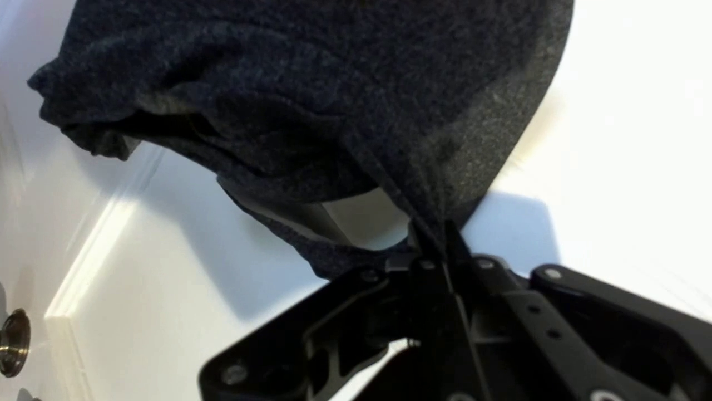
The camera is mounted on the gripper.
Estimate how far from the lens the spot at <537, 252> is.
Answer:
8 inches.
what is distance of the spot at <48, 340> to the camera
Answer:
17 inches.
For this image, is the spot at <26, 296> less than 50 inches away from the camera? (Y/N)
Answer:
Y.
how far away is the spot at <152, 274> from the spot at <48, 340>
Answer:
6 inches.
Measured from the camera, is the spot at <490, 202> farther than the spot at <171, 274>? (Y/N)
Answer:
N.
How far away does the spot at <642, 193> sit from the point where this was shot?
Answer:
7 inches.
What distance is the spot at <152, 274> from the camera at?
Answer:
15 inches.
